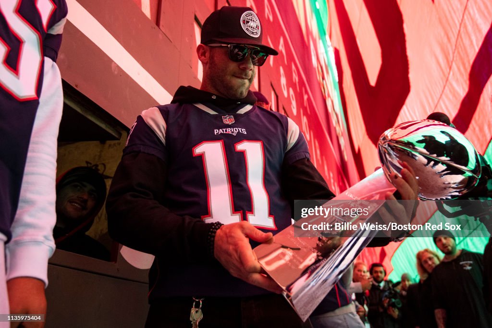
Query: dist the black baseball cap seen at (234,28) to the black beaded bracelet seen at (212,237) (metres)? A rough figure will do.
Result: Approximately 0.7 meters
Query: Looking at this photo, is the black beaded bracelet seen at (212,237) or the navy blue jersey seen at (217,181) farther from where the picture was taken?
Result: The navy blue jersey
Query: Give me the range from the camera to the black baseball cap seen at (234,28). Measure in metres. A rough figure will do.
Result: Approximately 1.8 meters
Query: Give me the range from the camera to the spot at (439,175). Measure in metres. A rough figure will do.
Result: Approximately 1.2 meters
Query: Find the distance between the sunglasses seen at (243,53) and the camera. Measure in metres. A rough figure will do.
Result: Approximately 1.8 meters
